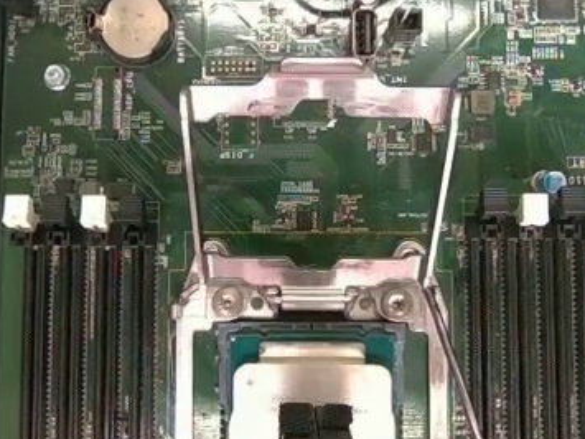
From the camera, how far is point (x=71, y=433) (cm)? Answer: 18.3 centimeters
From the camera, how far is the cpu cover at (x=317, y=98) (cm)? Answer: 18.1 centimeters
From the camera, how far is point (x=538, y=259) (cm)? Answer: 18.2 centimeters
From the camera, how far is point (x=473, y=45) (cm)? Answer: 18.8 centimeters
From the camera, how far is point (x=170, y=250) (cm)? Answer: 18.6 centimeters
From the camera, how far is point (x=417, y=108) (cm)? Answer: 18.7 centimeters
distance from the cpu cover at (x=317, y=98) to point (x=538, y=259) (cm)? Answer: 7.6 centimeters
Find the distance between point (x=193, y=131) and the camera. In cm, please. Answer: 18.4 centimeters
